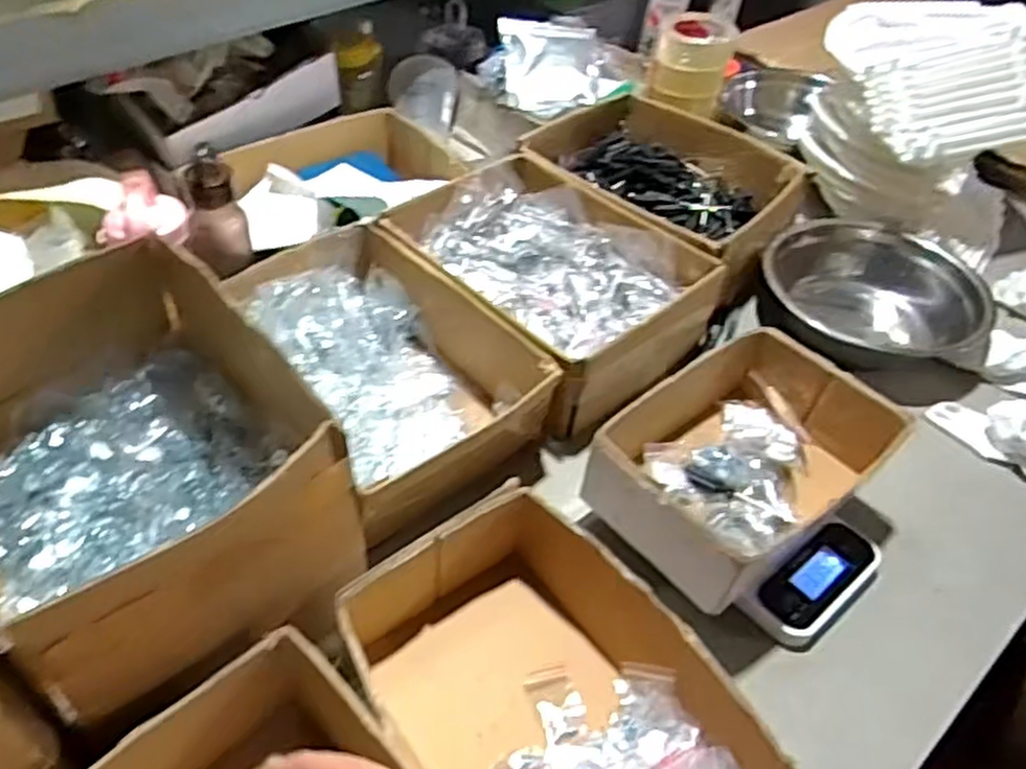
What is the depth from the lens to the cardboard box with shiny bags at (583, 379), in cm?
88.4
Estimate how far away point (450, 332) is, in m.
0.732
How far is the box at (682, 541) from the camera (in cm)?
69.9
